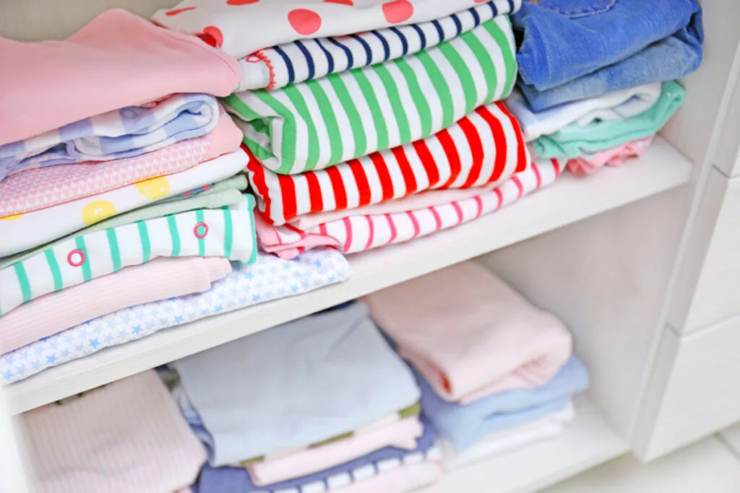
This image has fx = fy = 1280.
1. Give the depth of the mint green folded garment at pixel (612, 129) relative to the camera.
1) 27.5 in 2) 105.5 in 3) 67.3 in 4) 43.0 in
4)
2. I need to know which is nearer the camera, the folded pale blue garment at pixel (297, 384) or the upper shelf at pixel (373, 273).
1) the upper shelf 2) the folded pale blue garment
1)
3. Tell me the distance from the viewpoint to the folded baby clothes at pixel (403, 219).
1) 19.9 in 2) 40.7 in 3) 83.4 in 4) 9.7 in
2)
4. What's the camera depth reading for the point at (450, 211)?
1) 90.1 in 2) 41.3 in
2)
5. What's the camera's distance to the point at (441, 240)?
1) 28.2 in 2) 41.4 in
2)
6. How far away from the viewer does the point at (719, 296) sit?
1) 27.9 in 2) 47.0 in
2)
